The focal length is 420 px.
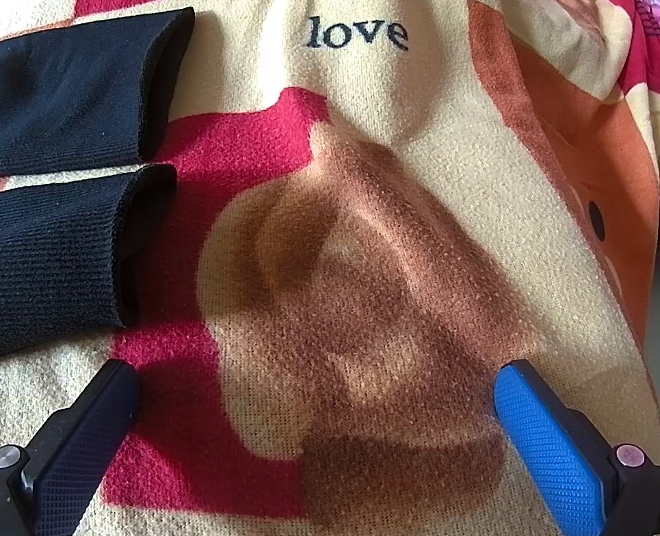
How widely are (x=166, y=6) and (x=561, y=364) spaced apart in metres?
0.262

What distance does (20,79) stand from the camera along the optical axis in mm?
174

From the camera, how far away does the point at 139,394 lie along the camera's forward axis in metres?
0.105

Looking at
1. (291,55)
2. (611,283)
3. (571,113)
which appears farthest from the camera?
(571,113)

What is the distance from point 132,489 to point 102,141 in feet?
0.462

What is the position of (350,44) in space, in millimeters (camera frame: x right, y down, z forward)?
(11, -106, 180)

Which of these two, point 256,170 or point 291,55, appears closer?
point 256,170

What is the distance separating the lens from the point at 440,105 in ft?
0.601

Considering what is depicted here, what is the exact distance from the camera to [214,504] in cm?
9.1

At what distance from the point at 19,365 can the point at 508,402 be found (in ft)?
0.485

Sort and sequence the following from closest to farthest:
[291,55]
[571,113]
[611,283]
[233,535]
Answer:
[233,535], [611,283], [291,55], [571,113]

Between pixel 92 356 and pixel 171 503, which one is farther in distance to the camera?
pixel 92 356

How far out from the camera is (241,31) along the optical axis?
193 mm

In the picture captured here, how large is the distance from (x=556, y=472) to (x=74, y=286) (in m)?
0.128

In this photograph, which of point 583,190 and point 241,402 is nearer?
point 241,402

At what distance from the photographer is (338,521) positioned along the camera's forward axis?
90 mm

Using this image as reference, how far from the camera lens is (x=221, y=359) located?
0.114m

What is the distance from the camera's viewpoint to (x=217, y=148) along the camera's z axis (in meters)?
0.164

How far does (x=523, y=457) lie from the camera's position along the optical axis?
88 millimetres

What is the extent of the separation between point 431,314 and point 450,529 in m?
0.062

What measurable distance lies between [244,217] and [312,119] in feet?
0.155

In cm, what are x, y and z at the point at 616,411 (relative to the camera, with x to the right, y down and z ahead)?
(9.0, 4.6, 10.5)

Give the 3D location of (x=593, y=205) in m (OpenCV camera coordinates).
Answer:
(0.214, -0.048, 0.291)
